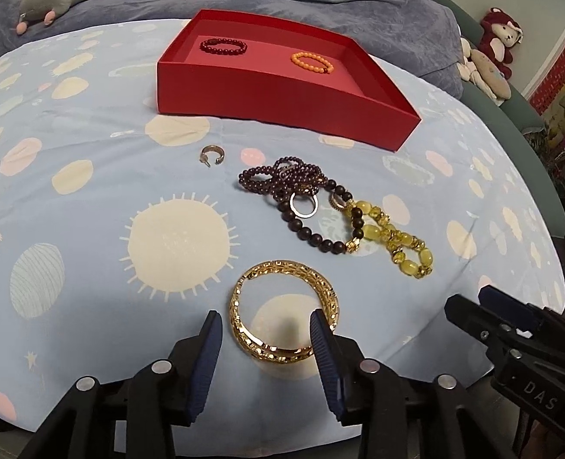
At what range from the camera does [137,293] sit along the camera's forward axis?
0.124m

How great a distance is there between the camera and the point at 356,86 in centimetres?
33.1

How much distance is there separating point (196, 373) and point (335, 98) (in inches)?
8.54

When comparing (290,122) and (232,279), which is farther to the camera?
(290,122)

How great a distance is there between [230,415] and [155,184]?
0.482ft

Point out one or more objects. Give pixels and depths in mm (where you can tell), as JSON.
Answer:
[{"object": "orange bracelet", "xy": [311, 62]}, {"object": "small open ring", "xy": [213, 154]}, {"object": "purple bead strand", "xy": [281, 178]}, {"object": "yellow bead bracelet", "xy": [398, 237]}, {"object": "red box", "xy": [264, 91], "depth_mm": 193}, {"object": "dark red bracelet", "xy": [223, 46]}]

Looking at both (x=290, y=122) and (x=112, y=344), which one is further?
(x=290, y=122)

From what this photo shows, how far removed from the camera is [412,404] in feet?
0.203

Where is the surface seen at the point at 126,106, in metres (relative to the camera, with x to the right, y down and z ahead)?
(-0.140, -0.115, 0.194)

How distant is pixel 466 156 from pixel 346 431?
420 millimetres

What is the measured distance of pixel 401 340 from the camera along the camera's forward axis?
0.498 feet

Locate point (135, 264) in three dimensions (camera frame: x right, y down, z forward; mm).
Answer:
(-81, 19, 131)

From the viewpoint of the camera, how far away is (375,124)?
22.8 centimetres

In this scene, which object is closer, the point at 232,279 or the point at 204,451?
the point at 204,451

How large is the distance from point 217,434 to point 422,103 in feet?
1.764

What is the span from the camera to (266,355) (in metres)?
0.126

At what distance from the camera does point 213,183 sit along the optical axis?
0.572 feet

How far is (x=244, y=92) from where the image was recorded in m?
0.192
